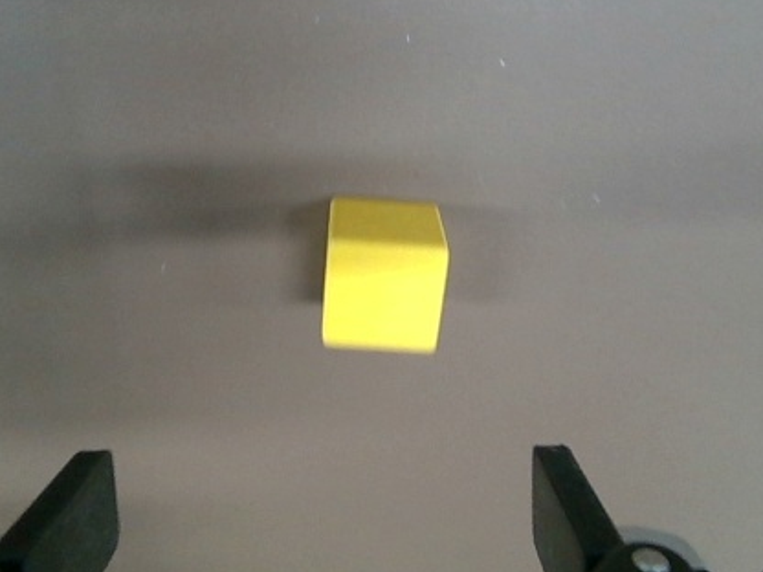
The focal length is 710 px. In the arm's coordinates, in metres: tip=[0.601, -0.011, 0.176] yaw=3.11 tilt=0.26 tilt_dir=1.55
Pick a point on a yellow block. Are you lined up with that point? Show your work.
Yellow block: at (386, 244)
Where the gripper would land: (343, 185)
Error right in the image ≈ 0.018 m
Error up in the image ≈ -0.009 m
Image right, in the arm's axes = (cos(yaw), sin(yaw)) = (cos(3.11), sin(3.11)) = (-1.000, 0.032)
Image up, in the arm's axes = (-sin(yaw), cos(yaw)) = (-0.032, -1.000)
Move = error right × image right + error up × image up = 0.018 × (-1.000, 0.032) + (-0.009) × (-0.032, -1.000) = (-0.018, 0.010) m
Goal = tip + move = (0.601, -0.011) + (-0.018, 0.010) = (0.583, -0.001) m
Length of the move = √((-0.018)² + 0.010²) = 0.021 m
Lined up (within 0.02 m)? 0.021 ≥ 0.02, so no
